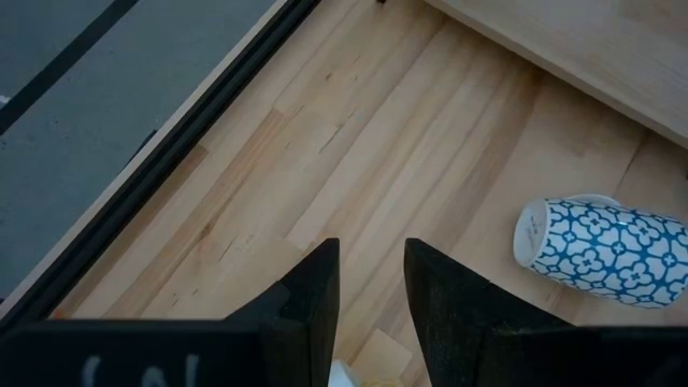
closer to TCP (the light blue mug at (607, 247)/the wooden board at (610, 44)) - the light blue mug
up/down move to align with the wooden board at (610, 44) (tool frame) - up: 82 mm
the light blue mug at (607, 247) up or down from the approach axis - down
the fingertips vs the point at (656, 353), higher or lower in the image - higher
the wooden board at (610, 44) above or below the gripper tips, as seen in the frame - above
